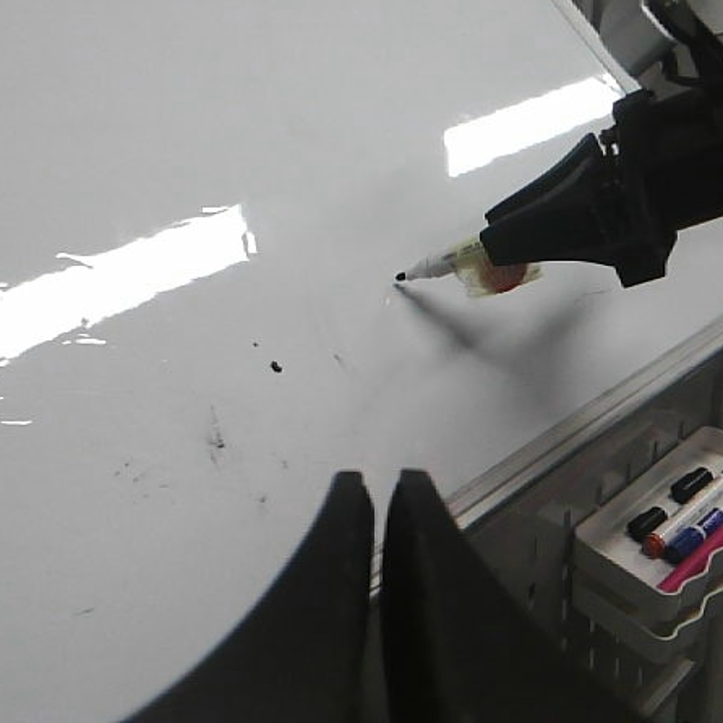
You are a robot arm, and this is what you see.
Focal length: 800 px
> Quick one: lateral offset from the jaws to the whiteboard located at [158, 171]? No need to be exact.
12 centimetres to the left
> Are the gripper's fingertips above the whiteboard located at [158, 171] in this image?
no
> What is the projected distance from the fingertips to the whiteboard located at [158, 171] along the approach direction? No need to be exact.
34 centimetres
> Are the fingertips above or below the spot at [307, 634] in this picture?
above
